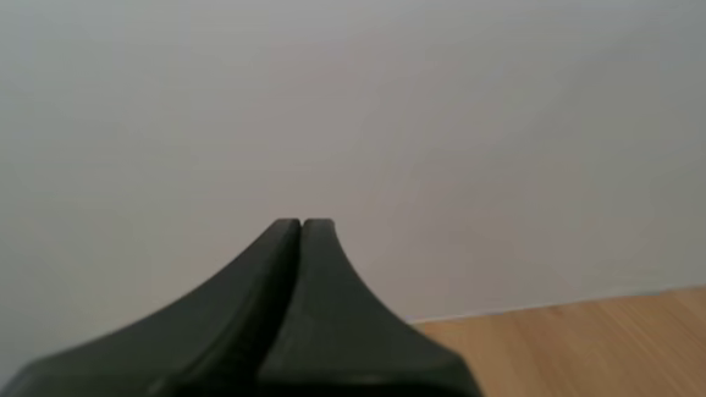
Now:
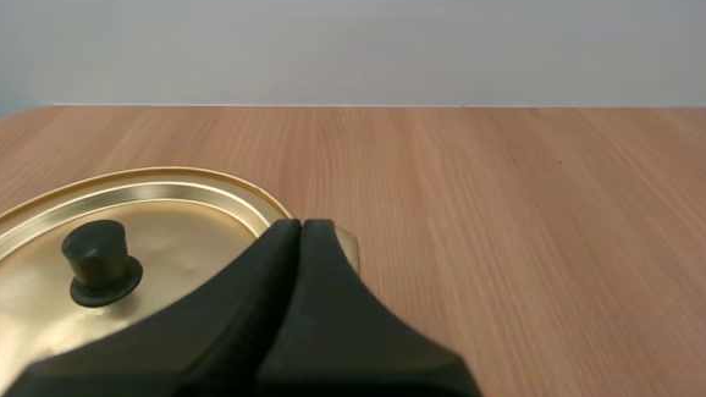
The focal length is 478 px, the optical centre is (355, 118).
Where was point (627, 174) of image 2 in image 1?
[653, 377]
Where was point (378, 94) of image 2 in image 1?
[407, 311]
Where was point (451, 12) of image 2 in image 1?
[459, 233]
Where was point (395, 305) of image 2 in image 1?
out of view
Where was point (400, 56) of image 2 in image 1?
[421, 276]
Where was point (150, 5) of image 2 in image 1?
[203, 261]
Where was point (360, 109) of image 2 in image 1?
hidden
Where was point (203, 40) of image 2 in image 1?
hidden
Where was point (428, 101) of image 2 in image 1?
[454, 312]
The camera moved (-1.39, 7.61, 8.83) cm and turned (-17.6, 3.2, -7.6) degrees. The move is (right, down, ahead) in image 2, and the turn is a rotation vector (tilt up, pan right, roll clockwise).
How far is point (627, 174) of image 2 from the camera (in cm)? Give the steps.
Same point in image 1: (653, 377)
Lens distortion: small
With the camera's turn undone = (653, 377) rotated by (17.6, -3.2, 7.6) degrees = (564, 234)
Disparity in x = 564 - 627 = -63 px
Pixels from centre = 564 - 355 = 209 px
Depth = (focal length * move right - pixels from centre * move ahead) / disparity = (478 * (-1.39) - 209 * 8.83) / (-63) = (-664.42 - 1845.47) / (-63) = -2509.89 / (-63) = 39.8 cm
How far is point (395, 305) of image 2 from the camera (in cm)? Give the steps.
Same point in image 1: out of view, so can't triangulate
Estimated depth ~ 28.1 cm
